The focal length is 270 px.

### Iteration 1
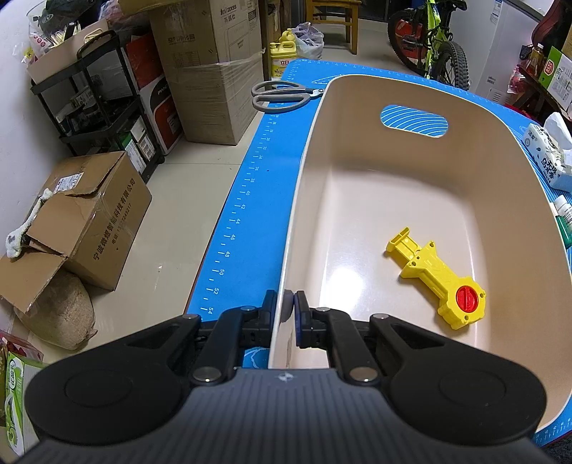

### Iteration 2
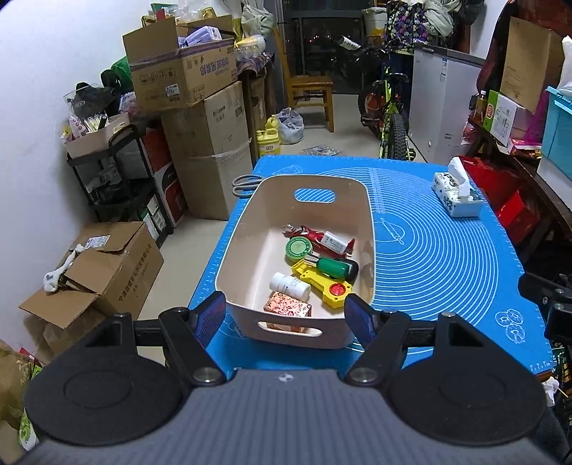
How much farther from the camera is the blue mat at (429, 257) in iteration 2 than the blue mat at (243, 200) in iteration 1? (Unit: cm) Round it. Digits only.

19

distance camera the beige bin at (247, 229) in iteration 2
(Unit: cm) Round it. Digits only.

45

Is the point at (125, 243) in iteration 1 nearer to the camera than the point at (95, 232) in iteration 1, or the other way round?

point at (95, 232) in iteration 1

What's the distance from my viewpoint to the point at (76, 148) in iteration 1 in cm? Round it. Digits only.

77

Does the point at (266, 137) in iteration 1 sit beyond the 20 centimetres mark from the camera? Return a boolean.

true

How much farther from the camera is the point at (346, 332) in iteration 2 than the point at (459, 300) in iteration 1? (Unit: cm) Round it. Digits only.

12

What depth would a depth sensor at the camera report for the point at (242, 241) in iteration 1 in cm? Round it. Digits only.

27

